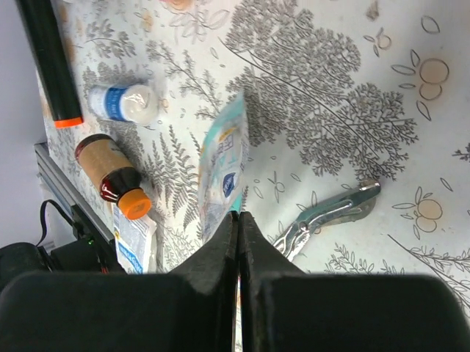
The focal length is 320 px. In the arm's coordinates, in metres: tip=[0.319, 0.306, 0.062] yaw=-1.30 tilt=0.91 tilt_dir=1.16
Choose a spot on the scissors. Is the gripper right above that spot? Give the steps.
Scissors: at (349, 207)
Going straight down, the gripper lands at: (309, 185)
Error right in the image ≈ 0.028 m
Error up in the image ≈ -0.004 m
Image right, in the arm's axes = (cos(yaw), sin(yaw)) = (cos(-1.30), sin(-1.30)) = (0.267, -0.964)
Image up, in the arm's axes = (-sin(yaw), cos(yaw)) = (0.964, 0.267)
Move = error right · image right + error up · image up = 0.028 · (0.267, -0.964) + (-0.004) · (0.964, 0.267) = (0.004, -0.028) m
Target = tip + move = (0.319, 0.306) + (0.004, -0.028) = (0.323, 0.278) m
Distance to move = √(0.004² + (-0.028)²) = 0.028 m
Lined up (within 0.02 m)? 0.028 ≥ 0.02, so no
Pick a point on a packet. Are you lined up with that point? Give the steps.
Packet: at (232, 159)
Going straight down, the gripper lands at: (309, 185)
Error right in the image ≈ -0.021 m
Error up in the image ≈ 0.021 m
Image right, in the arm's axes = (cos(yaw), sin(yaw)) = (cos(-1.30), sin(-1.30)) = (0.267, -0.964)
Image up, in the arm's axes = (-sin(yaw), cos(yaw)) = (0.964, 0.267)
Move = error right · image right + error up · image up = -0.021 · (0.267, -0.964) + 0.021 · (0.964, 0.267) = (0.015, 0.026) m
Target = tip + move = (0.319, 0.306) + (0.015, 0.026) = (0.334, 0.332) m
Distance to move = √(0.015² + 0.026²) = 0.030 m
Lined up (within 0.02 m)? 0.030 ≥ 0.02, so no
